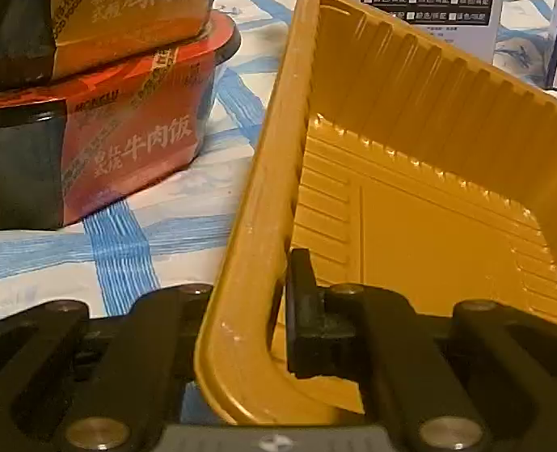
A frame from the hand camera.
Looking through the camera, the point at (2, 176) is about 282 millimetres away.
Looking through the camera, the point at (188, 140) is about 356 millimetres away.
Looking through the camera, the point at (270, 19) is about 604 millimetres away.
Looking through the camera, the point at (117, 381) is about 73 millimetres away.
